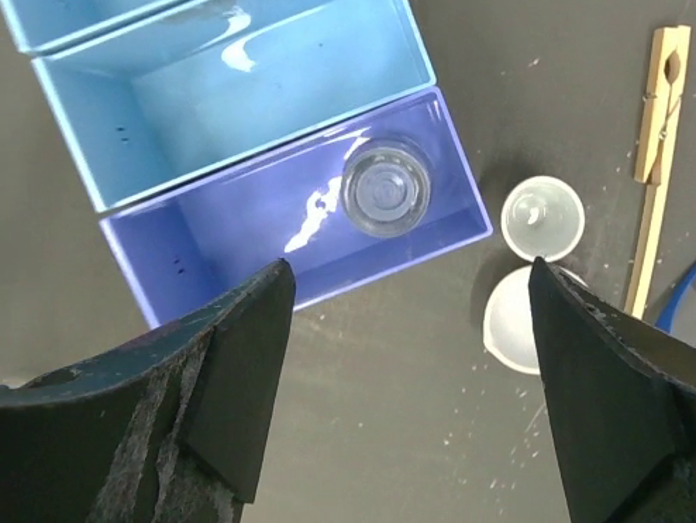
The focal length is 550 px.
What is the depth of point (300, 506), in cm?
35.0
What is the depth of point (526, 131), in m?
0.327
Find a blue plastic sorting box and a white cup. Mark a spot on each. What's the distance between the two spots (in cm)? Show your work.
Blue plastic sorting box: pixel (279, 55), depth ~ 31.5 cm
White cup: pixel (543, 216), depth ~ 31.9 cm
Gap across the image ~ 17.7 cm
Depth gap = 31.9 - 31.5 = 0.4 cm
Distance = sqrt(gap across the image**2 + depth gap**2) = sqrt(17.7**2 + 0.4**2) = 17.7 cm
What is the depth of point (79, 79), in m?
0.265
